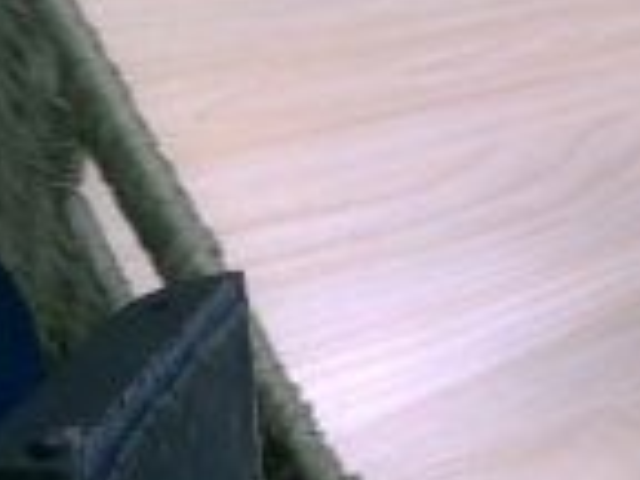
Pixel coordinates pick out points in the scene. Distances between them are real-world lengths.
the spot at pixel <633, 122> → the spot at pixel <140, 188> length: 30.7cm
the spot at pixel <402, 415> z-depth: 29.9cm
dist the spot at pixel <113, 175> to the spot at pixel <157, 260>: 2.0cm
sensor-to-spot at pixel <317, 215> distance: 34.2cm
